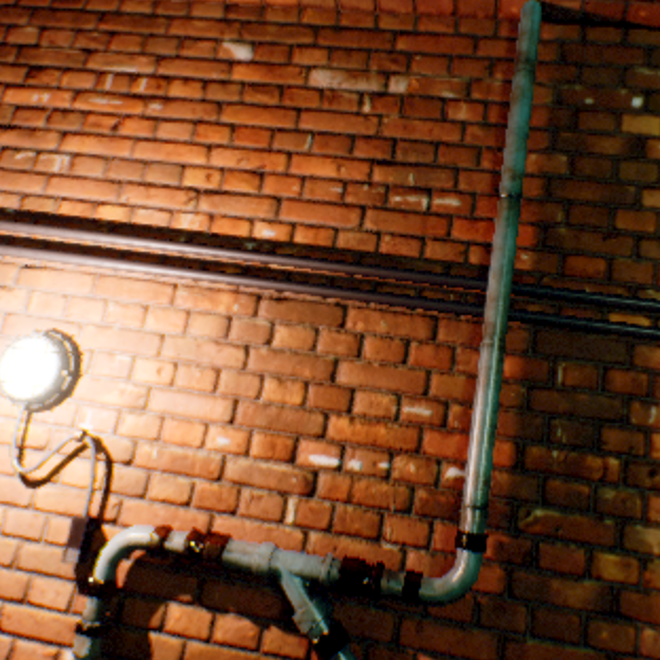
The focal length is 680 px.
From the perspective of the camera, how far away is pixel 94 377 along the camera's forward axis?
8.24 feet

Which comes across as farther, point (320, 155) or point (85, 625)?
point (320, 155)

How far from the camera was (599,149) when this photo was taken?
2.26m

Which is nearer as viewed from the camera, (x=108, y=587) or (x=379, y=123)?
(x=108, y=587)

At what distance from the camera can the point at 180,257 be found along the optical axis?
8.29 ft

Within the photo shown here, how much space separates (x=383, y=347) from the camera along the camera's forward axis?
230 cm

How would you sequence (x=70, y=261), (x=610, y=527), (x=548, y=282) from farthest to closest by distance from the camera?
(x=70, y=261) → (x=548, y=282) → (x=610, y=527)

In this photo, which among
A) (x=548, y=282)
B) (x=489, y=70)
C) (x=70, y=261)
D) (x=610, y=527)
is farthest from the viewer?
(x=70, y=261)

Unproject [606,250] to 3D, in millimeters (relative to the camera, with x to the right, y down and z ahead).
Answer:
(943, -277, 2191)

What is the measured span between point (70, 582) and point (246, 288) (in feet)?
3.56

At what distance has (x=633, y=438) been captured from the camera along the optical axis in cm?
208

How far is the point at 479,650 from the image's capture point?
6.83 feet

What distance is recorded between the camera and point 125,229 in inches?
102

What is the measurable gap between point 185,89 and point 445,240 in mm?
1212

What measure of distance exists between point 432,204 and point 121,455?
4.47ft

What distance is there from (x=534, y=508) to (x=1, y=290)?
2.04 meters

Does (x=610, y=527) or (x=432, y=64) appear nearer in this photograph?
(x=610, y=527)

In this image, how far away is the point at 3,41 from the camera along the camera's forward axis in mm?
2890

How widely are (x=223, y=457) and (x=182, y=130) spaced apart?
124cm

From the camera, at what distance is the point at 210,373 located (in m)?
2.42

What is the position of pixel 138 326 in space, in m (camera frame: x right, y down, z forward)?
(-0.66, -0.03, 2.51)

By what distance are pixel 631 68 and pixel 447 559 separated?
1.81 meters

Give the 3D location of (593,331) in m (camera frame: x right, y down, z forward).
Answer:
(0.86, -0.01, 2.13)
